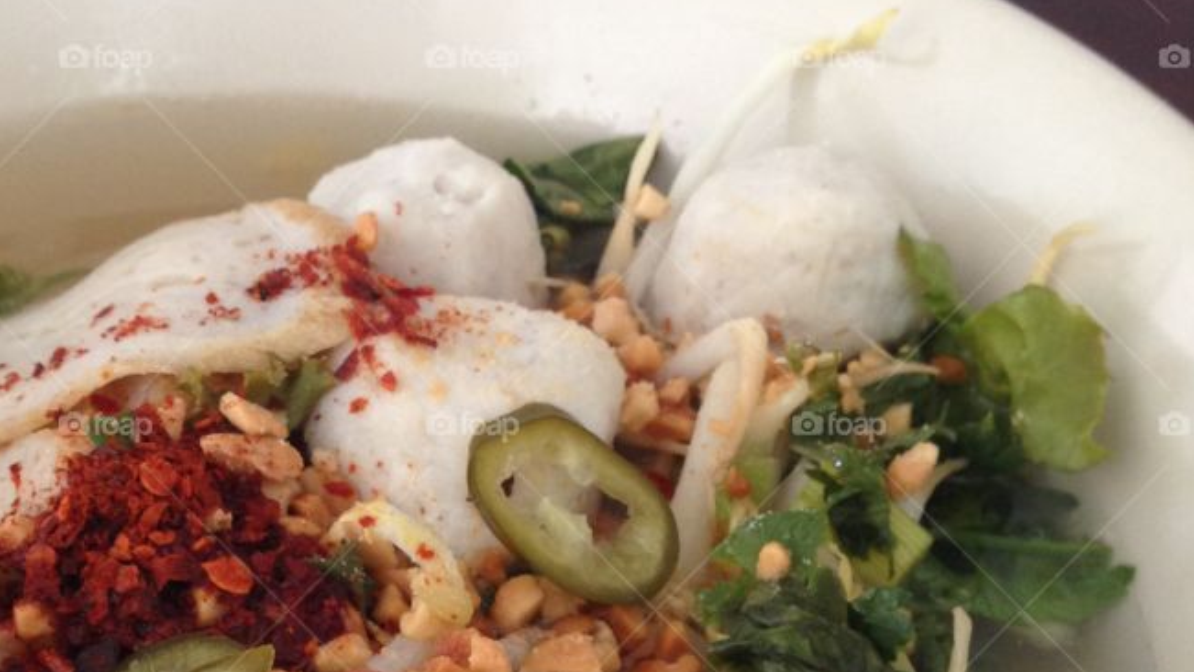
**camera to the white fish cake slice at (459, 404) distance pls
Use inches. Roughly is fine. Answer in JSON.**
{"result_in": 11}

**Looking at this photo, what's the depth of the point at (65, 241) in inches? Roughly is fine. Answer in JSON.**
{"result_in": 13}

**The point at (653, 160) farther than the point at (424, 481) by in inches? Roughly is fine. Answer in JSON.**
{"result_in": 2}

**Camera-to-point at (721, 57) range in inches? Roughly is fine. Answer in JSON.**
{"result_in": 12}

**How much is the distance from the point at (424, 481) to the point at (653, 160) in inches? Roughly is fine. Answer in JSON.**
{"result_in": 3}

